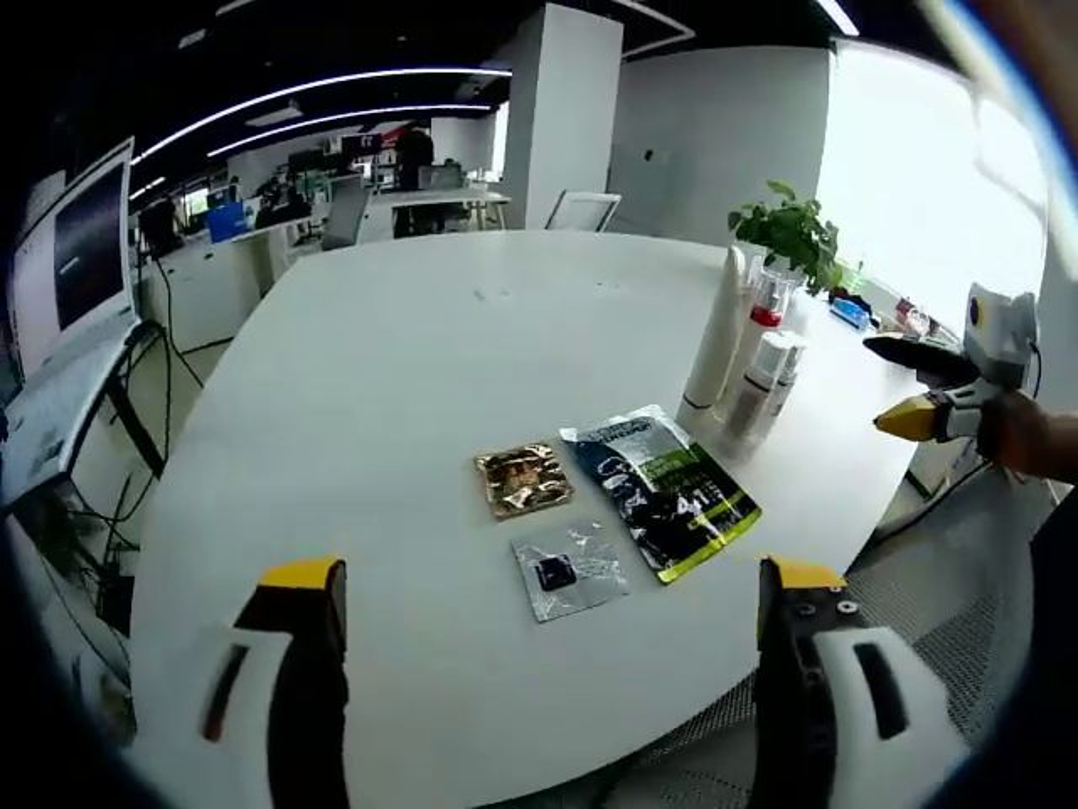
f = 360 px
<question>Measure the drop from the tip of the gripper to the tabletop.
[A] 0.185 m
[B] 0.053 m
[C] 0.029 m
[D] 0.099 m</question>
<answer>[D] 0.099 m</answer>
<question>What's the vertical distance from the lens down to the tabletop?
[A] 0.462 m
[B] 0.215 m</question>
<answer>[B] 0.215 m</answer>
